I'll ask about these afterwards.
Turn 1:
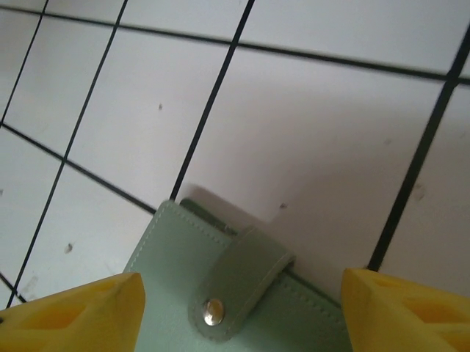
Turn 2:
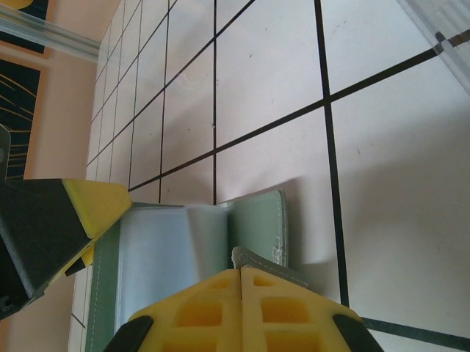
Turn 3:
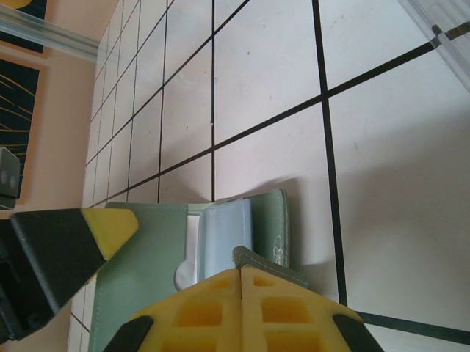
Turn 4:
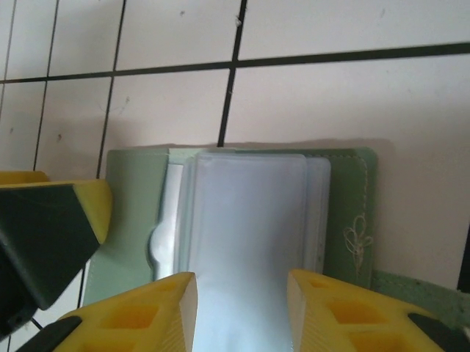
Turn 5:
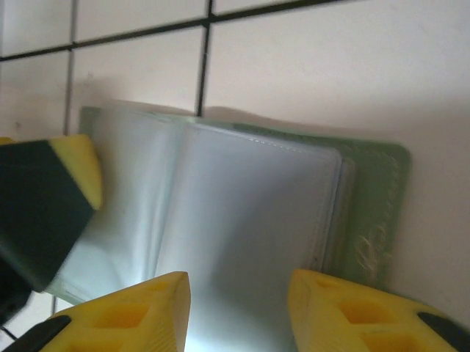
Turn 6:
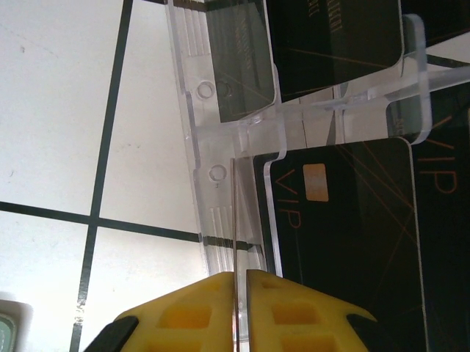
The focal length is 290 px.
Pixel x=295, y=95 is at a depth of 9 centimetres.
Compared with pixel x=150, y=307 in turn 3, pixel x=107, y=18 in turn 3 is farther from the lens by 58 centimetres.
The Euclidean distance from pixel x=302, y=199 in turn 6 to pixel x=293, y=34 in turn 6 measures 5 centimetres.
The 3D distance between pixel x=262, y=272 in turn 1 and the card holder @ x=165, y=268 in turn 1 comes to 5 centimetres.
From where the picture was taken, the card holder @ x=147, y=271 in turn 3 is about 19 centimetres away.
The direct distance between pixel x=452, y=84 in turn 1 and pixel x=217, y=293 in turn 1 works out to 12 centimetres.
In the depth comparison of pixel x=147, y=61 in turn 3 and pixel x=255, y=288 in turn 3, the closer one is pixel x=255, y=288 in turn 3.
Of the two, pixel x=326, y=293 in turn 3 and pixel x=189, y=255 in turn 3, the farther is pixel x=189, y=255 in turn 3.
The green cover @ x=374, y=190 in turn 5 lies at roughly 8 centimetres from the camera.
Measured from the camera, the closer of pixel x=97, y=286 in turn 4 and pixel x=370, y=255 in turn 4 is pixel x=370, y=255 in turn 4.
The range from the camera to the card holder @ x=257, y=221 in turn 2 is 17 centimetres.
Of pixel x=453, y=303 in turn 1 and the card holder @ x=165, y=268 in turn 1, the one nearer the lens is pixel x=453, y=303 in turn 1.
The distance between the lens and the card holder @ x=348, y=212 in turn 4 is 10 centimetres.
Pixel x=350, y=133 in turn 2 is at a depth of 13 centimetres.
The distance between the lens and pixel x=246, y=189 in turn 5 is 10 centimetres.
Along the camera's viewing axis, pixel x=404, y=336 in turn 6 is 7 centimetres out.
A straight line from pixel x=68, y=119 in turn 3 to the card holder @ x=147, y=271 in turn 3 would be 63 centimetres long.
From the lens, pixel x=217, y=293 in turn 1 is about 12 centimetres away.
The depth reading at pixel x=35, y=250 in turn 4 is 12 centimetres.
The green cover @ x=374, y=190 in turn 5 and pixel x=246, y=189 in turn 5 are 4 centimetres apart.
